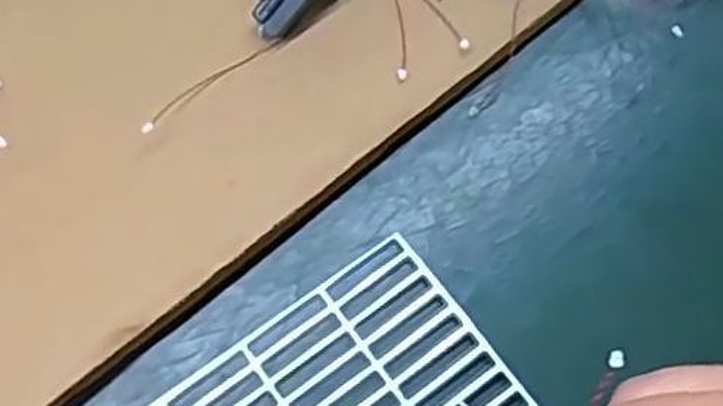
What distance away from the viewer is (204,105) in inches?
10.20

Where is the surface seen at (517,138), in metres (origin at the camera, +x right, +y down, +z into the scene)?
(0.048, -0.020, 0.271)

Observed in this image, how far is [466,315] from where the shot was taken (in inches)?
9.92

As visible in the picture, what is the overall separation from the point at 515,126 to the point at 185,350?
12.3 cm

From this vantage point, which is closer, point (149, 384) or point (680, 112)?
point (149, 384)

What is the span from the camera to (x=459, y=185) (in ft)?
0.874

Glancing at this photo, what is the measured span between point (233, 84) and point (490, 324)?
0.106 metres

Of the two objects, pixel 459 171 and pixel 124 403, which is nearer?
pixel 124 403

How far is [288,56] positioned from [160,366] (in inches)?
4.02

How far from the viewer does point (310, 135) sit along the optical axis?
0.257 meters

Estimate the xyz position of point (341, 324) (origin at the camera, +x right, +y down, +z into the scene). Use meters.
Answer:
(-0.006, 0.036, 0.252)

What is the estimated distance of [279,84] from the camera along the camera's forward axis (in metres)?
0.263

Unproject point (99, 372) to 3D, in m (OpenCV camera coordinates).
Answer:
(-0.073, 0.048, 0.236)

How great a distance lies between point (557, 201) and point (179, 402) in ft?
0.420

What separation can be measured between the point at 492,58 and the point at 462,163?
1.32 inches

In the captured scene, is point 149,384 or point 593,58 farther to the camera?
point 593,58

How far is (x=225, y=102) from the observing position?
26.0 cm

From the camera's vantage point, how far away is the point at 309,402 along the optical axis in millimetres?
246

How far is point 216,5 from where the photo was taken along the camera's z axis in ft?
0.890

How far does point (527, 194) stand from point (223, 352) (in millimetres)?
104

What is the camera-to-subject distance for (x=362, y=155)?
0.843 feet
